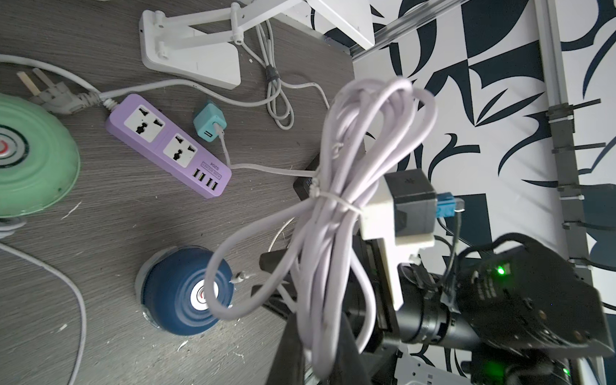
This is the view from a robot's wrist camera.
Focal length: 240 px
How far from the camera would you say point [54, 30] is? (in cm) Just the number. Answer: 28.0
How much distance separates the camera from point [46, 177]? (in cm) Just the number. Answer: 19.2
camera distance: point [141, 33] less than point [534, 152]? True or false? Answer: true
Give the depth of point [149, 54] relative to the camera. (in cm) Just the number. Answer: 32.5
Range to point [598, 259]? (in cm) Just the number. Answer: 50.1
